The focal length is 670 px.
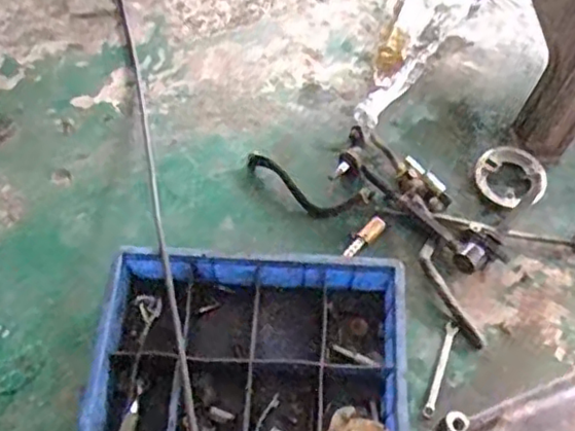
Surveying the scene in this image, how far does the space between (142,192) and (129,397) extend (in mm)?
417

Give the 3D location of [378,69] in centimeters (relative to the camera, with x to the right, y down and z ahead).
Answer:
(18.5, -29.9, 137.1)

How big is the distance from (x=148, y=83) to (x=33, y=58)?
0.937 feet

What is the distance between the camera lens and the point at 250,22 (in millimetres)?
1461

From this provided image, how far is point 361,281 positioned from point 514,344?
0.27 meters

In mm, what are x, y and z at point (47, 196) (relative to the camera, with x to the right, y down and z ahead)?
(-444, -34, 1240)

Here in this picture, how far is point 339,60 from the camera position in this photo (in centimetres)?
138.4

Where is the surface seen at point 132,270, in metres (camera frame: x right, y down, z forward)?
(-0.249, 0.088, 1.071)

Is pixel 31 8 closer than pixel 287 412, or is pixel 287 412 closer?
pixel 287 412

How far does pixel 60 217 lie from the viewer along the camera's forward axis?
3.984 feet

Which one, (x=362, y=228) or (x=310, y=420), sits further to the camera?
(x=362, y=228)

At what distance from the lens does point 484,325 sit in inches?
43.12

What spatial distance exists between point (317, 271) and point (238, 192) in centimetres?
25.0

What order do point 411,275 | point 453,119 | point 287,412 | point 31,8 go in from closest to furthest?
point 287,412 → point 411,275 → point 453,119 → point 31,8

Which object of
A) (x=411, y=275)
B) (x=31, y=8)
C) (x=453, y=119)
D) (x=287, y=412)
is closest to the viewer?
(x=287, y=412)

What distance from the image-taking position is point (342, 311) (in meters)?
1.08

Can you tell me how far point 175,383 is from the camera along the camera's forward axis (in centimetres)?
99.2

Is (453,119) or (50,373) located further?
(453,119)

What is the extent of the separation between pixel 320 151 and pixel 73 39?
2.022 feet

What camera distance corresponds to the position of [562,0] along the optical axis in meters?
1.08

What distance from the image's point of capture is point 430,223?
3.824 feet

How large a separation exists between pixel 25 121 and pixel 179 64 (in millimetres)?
333

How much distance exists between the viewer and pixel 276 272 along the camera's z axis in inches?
41.40
